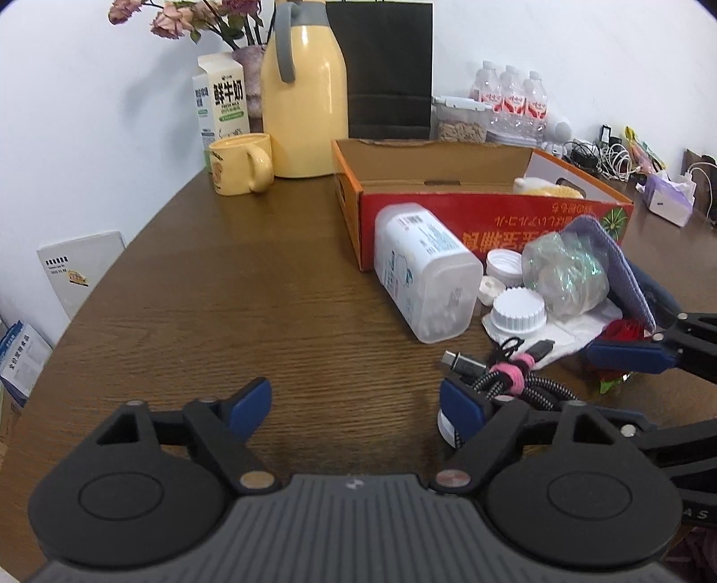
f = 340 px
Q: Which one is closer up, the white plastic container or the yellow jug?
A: white plastic container
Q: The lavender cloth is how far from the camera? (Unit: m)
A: 0.171
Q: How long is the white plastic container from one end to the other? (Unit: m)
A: 0.102
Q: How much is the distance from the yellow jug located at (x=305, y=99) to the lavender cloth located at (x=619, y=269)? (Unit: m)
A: 0.449
